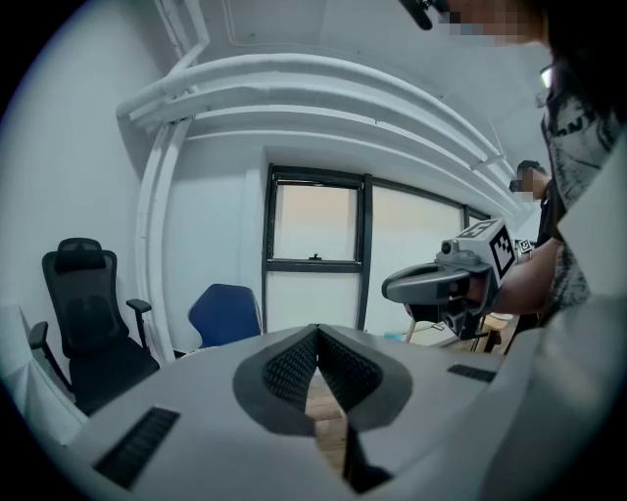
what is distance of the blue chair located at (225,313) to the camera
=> Around 735mm
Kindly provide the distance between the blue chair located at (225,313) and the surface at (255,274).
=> Around 344mm
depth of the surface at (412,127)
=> Around 806mm
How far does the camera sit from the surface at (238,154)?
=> Around 917mm
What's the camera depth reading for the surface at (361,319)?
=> Around 1330mm
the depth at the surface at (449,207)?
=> Around 1544mm
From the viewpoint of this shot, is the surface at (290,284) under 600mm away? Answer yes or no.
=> No
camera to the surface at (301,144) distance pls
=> Around 964mm
